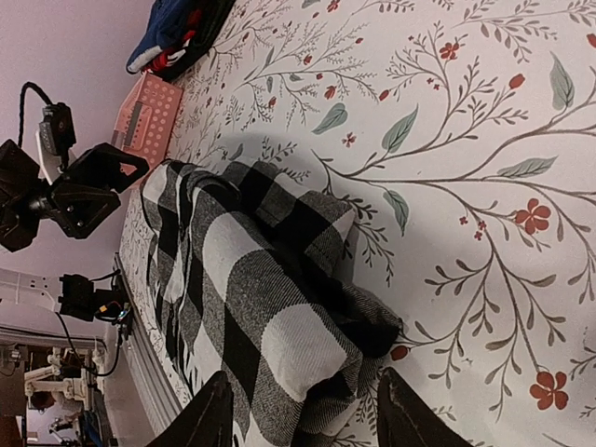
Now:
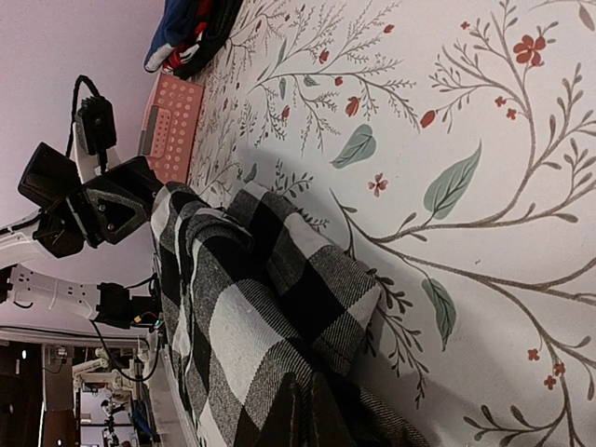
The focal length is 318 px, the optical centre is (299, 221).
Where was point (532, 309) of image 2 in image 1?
[457, 193]
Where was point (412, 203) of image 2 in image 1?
[373, 146]
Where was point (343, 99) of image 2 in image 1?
[322, 88]
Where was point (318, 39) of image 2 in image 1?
[302, 47]
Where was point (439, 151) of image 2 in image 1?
[391, 113]
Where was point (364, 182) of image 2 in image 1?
[338, 140]
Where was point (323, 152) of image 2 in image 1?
[306, 125]
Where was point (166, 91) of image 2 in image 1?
[149, 90]
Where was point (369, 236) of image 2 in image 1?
[342, 174]
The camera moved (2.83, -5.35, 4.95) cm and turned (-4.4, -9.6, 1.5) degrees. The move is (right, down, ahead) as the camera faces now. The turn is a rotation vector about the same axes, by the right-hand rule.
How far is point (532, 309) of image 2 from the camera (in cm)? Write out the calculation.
Same point in image 1: (457, 193)
Lens distortion: too large to triangulate
Estimated depth ≈ 7.6 cm
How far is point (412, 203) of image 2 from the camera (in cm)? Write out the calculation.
Same point in image 1: (373, 146)
Lens distortion: small
With the camera's turn undone = (373, 146) rotated by (4.4, 9.6, -1.5) degrees = (432, 112)
Shift in y = 112 - 203 = -91 px
Pixels from centre = 112 - 221 = -109 px
Depth = (focal length * move down - pixels from centre * move ahead) / shift = (318 * (-5.35) - (-109) * 4.95) / (-91) = (-1701.3 - (-539.55)) / (-91) = -1161.75 / (-91) = 12.8 cm
